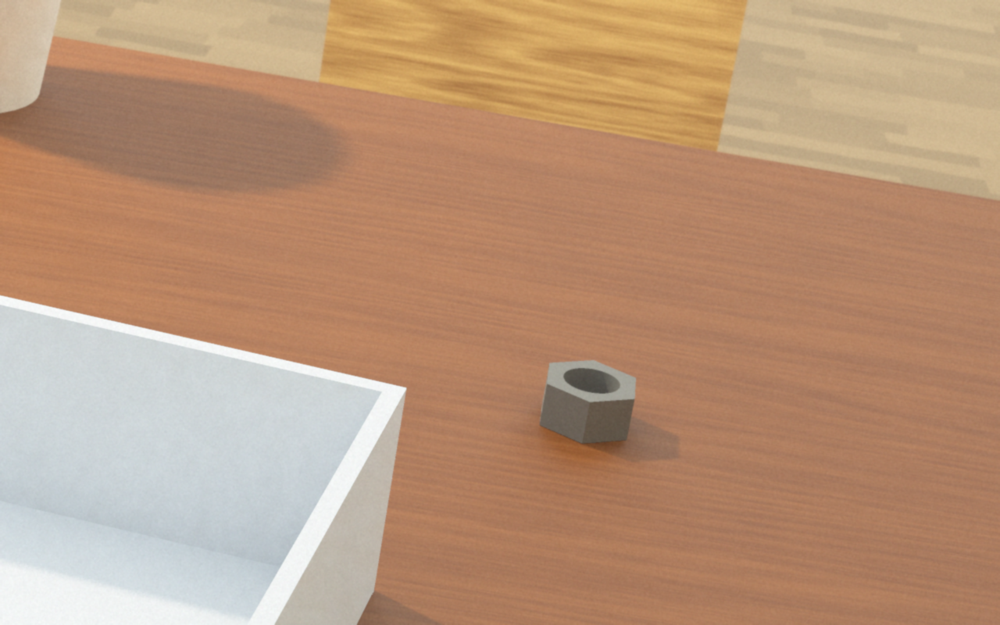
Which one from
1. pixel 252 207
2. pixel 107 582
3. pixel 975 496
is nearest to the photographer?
pixel 107 582

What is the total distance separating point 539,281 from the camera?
2.934ft

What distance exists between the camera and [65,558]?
67.6 centimetres

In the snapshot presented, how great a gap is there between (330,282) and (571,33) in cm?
136.4

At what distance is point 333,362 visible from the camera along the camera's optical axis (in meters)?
0.81

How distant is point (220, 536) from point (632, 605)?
0.11 m

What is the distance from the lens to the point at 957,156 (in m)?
3.59

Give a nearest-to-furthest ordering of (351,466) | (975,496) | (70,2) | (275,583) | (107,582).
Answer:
(275,583), (351,466), (107,582), (975,496), (70,2)

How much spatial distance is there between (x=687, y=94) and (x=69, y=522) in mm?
1568

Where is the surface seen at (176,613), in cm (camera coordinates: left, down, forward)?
(7.8, 7.2, 66.0)

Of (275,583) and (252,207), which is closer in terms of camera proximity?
(275,583)

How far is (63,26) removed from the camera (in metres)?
3.50

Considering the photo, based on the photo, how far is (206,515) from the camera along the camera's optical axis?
68.7cm

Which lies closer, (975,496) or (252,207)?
(975,496)

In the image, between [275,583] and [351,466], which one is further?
[351,466]

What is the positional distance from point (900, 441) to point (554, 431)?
0.11 m

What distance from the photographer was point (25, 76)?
95.8 cm

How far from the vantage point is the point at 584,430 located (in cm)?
78.6

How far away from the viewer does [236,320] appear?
828mm

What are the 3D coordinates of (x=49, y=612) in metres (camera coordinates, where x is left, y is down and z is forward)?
(0.107, 0.071, 0.651)

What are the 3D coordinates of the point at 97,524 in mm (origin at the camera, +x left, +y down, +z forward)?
(102, 54, 694)
